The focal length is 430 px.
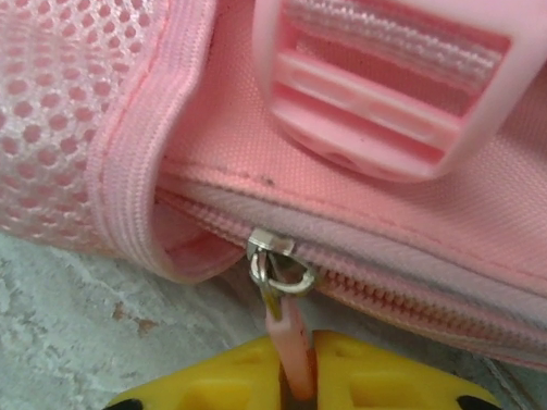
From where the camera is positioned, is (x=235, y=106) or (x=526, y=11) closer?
(x=526, y=11)

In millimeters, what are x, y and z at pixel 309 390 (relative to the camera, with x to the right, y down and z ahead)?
(6, 32, 74)

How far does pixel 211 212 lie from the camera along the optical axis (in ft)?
0.205

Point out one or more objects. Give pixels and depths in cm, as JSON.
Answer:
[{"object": "soft pink fabric backpack", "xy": [434, 225], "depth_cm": 5.9}]

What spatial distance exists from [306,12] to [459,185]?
0.033 meters

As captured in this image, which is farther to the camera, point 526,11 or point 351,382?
point 351,382

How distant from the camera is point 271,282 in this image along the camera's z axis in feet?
0.211

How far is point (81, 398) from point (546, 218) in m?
0.095

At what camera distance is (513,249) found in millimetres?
59

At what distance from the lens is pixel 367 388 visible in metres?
0.069

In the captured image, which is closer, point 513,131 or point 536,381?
point 513,131

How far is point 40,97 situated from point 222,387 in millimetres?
50

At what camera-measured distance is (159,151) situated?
55mm

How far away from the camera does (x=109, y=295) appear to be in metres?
0.105

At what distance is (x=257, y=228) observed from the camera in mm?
61

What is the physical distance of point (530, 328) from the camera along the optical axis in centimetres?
6.0

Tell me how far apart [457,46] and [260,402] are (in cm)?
5.3

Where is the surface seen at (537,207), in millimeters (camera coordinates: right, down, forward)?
(40, 0, 61)
